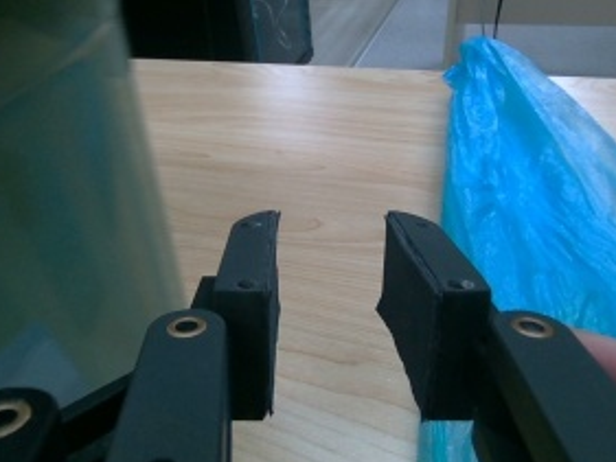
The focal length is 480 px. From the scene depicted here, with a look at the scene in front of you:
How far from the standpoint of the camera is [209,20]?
1.332 m

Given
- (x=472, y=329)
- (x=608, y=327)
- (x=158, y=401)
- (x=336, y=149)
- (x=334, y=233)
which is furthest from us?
(x=336, y=149)

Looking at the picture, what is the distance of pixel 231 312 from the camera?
7.8cm

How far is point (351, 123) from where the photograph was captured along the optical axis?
0.403 meters

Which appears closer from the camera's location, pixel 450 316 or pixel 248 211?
pixel 450 316

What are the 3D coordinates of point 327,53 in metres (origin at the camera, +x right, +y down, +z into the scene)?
(0.092, -0.842, 2.246)

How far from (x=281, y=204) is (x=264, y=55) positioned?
4.839 ft

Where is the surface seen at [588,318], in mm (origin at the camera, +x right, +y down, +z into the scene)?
(132, 41, 228)

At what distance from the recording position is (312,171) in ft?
1.159

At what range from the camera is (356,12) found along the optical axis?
2.695 metres

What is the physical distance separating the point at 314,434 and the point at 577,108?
29.2cm

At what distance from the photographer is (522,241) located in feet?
0.854

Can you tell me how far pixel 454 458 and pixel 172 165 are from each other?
11.41 inches

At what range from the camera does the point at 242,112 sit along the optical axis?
0.439m

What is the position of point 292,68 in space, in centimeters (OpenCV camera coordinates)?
(-1.7, -17.3, 50.3)

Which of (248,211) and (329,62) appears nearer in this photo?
(248,211)

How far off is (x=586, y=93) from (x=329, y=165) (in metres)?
0.234

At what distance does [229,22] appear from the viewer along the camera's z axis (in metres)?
1.386

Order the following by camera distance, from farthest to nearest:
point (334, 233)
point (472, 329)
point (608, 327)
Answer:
point (334, 233) → point (608, 327) → point (472, 329)

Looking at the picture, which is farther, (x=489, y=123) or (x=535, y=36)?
(x=535, y=36)

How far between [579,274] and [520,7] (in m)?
1.428

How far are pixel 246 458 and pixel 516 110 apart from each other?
0.284 m

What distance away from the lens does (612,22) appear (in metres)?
1.359
